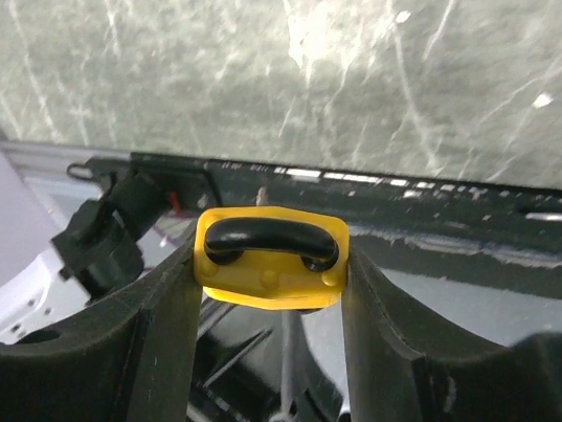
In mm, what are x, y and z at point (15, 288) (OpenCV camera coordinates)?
(-254, 74, 439)

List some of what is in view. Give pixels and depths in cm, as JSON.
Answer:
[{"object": "padlock", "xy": [270, 273], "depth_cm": 12.8}]

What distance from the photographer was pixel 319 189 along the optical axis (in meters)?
0.441

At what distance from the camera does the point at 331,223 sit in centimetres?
13.0

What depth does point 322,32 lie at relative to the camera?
328mm

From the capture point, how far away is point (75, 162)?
1.995 feet

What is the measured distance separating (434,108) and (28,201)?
0.668 meters

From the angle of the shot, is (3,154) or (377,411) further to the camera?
(3,154)

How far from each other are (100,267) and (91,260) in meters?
0.012

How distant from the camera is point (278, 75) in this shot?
0.372 meters

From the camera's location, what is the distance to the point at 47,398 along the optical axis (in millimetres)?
53

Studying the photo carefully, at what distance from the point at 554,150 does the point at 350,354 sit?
0.271 meters

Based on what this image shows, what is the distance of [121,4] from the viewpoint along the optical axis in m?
0.395

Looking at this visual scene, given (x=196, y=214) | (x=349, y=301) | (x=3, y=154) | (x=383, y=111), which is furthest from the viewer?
(x=3, y=154)

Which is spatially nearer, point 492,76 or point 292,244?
point 292,244

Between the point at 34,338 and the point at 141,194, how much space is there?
0.468 metres

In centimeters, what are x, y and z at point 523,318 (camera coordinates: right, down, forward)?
(23.3, 10.3, 43.1)

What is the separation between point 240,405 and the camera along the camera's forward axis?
9.13 inches
